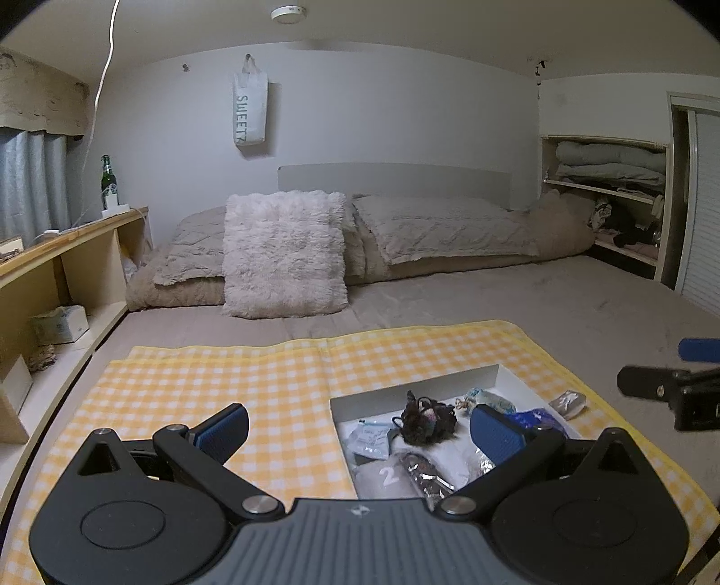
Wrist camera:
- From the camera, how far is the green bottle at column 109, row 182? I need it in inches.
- 37.4 in
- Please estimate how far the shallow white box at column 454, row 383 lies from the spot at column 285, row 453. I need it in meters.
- 0.303 m
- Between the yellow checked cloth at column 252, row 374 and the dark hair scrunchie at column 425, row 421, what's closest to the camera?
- The dark hair scrunchie
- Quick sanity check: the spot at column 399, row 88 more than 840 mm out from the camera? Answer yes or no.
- Yes
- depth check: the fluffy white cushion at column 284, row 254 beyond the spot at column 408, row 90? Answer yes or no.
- No
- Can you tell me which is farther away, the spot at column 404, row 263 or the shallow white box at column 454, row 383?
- The spot at column 404, row 263
